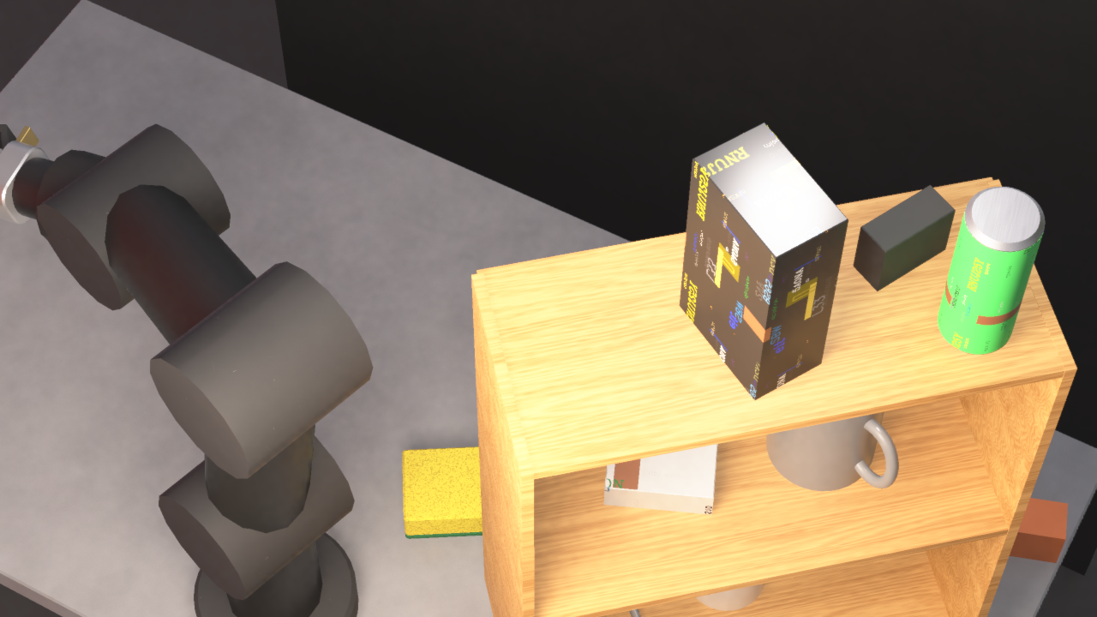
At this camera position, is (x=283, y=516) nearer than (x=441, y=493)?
Yes

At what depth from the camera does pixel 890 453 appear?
5.731ft

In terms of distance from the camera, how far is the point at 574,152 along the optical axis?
2806 millimetres

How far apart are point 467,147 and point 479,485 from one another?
0.926 m

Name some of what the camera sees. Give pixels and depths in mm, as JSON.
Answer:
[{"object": "can", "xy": [990, 269], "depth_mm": 1532}]

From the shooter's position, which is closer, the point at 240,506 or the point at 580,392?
the point at 580,392

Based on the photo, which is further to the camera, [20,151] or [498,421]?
[20,151]

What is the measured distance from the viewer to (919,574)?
2.048 m

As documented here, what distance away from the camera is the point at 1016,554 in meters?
2.065

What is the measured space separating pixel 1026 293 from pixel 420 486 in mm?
638

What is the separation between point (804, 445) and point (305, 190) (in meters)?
0.710

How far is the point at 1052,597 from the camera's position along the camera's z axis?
2.937m

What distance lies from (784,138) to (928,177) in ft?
0.567

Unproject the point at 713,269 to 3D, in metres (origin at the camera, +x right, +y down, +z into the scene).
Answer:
(0.111, -0.026, 1.556)

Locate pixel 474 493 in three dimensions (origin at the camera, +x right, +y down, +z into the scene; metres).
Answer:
(-0.066, 0.165, 2.061)

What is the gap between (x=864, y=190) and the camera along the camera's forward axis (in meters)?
2.576

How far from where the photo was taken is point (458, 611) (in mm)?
2036

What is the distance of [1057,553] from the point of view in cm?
204.9
